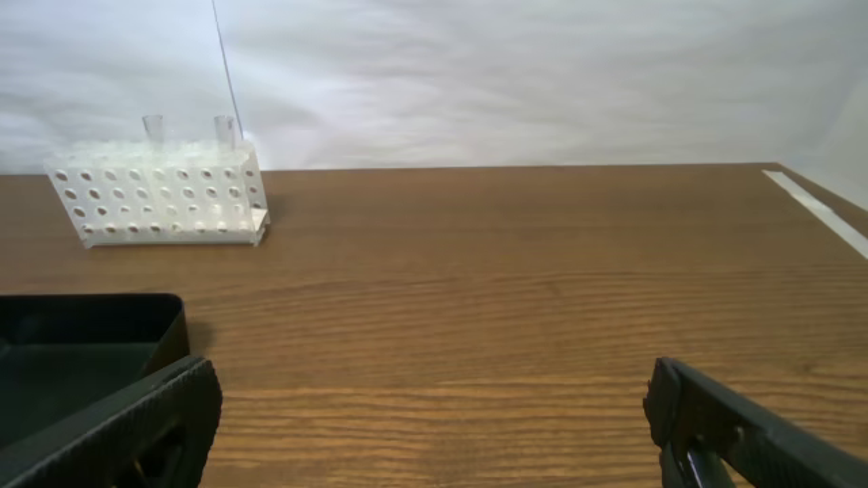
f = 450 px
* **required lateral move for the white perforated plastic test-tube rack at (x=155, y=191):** Left
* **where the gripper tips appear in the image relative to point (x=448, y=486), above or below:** Above
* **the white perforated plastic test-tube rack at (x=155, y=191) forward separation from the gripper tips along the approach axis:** 326 mm
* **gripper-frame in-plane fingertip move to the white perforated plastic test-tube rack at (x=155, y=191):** 276 mm to the left / 81 mm down
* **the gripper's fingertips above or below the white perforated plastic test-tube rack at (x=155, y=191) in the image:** Below
